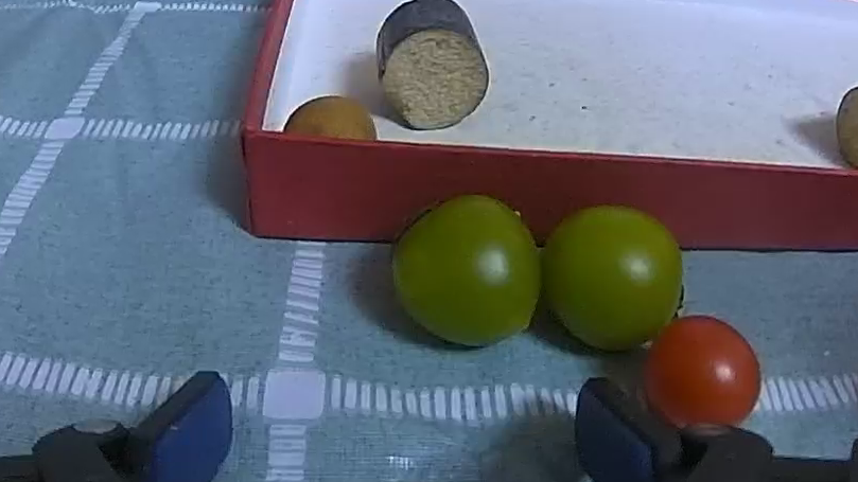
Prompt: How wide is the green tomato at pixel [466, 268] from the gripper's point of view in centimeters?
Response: ~3.3 cm

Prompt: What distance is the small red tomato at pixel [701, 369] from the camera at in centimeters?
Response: ~15.6 cm

